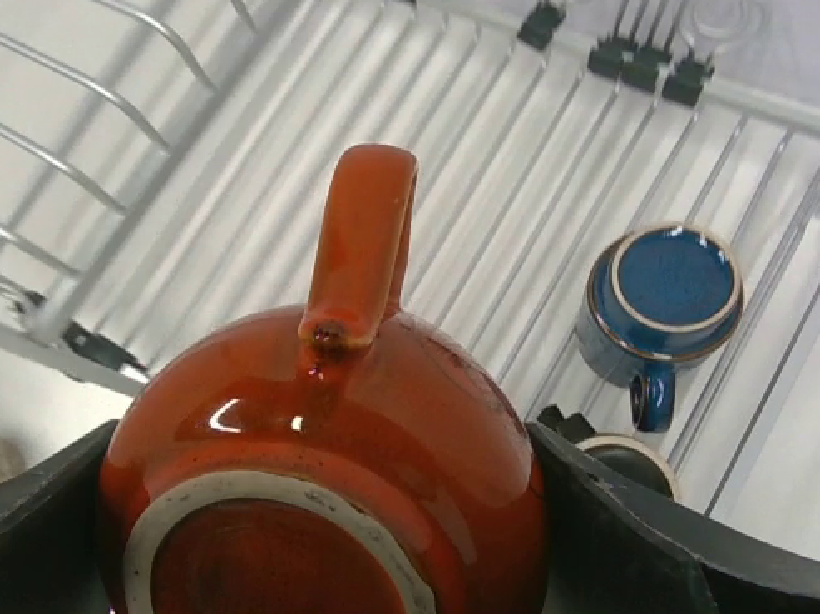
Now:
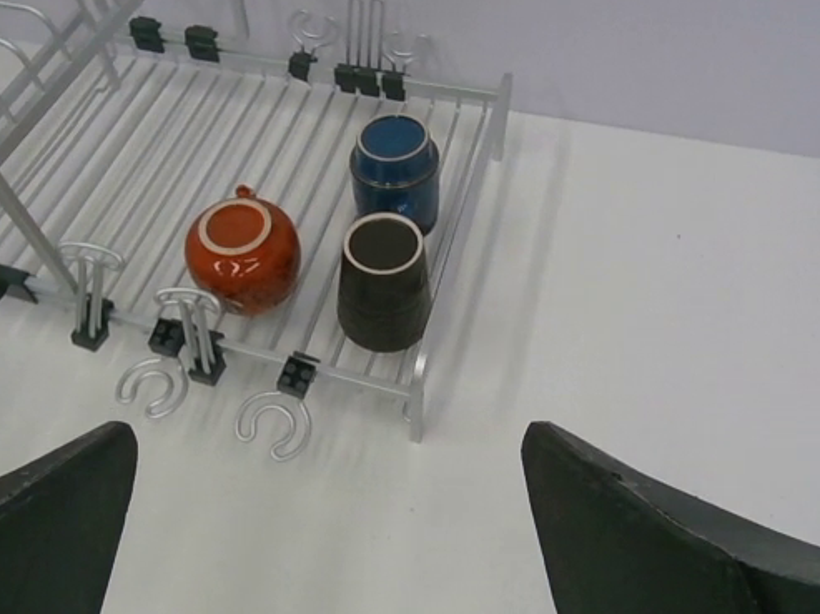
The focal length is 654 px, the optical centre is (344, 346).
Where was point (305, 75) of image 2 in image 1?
[542, 45]
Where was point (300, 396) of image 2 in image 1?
out of view
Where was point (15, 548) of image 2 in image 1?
on the gripper
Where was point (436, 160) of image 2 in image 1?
[737, 320]
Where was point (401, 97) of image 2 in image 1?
[692, 101]
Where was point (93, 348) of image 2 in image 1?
hidden
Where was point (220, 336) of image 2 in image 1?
hidden
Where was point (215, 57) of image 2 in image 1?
out of view
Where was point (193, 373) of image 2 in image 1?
hidden
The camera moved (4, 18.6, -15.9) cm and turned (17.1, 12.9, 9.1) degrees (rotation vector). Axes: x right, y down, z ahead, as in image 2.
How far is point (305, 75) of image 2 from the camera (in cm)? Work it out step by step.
Same point in image 1: (542, 45)
Lens distortion: small
With the camera's turn undone = (542, 45) rotated by (-17.1, -12.9, -9.1) degrees = (349, 252)
Disparity in y = 252 - 75 = 177 px
Pixels from centre = 252 - 346 = -94 px
Depth = (focal length * move down - pixels from centre * move ahead) / disparity = (654 * 18.6 - (-94) * (-15.9)) / 177 = (12164.4 - 1494.6) / 177 = 10669.8 / 177 = 60.3 cm
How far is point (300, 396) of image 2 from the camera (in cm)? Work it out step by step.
Same point in image 1: out of view, so can't triangulate
Depth ≈ 41.0 cm
